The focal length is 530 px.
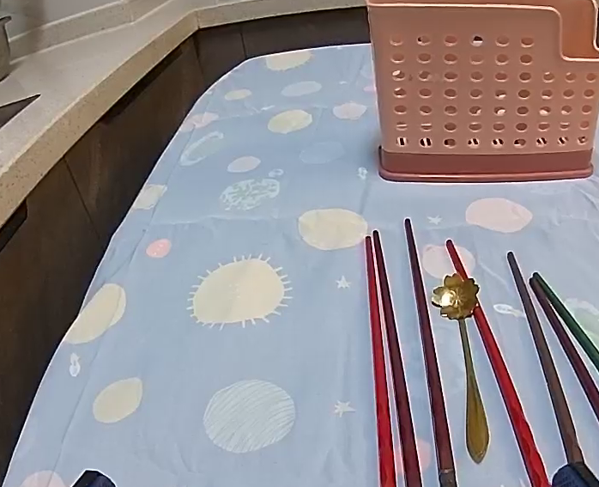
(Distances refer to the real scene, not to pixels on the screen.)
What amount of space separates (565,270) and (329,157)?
23.0cm

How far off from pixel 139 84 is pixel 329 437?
26.04 inches

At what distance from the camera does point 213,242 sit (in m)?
0.39

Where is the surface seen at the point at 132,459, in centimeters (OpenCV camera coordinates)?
(-8.9, 11.0, 25.0)

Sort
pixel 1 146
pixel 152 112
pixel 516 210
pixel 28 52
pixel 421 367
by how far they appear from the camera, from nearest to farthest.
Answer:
pixel 421 367 < pixel 516 210 < pixel 1 146 < pixel 152 112 < pixel 28 52

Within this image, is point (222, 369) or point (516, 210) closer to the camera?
point (222, 369)

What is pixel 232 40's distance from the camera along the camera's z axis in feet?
3.20

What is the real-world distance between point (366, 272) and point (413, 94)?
0.14 meters

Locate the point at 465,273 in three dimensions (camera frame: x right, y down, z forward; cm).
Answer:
(10.4, 1.7, 32.0)

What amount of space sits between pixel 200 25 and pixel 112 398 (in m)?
0.84

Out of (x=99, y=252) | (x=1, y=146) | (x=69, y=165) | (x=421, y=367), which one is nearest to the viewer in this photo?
(x=421, y=367)

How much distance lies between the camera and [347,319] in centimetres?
30.8

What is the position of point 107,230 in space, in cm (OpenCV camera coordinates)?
(-25.4, -2.2, 67.1)

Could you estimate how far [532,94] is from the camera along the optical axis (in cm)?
36.1

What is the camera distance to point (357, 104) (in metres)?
0.55

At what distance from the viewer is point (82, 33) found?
3.213ft

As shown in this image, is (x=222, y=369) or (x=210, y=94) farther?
(x=210, y=94)

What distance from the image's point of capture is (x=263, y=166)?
474 millimetres

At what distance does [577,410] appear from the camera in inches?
9.09

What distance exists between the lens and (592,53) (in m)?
0.37

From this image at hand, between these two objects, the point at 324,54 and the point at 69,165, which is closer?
the point at 69,165

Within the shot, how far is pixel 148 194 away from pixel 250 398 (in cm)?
25.9

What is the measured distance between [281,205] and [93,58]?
54.2 centimetres
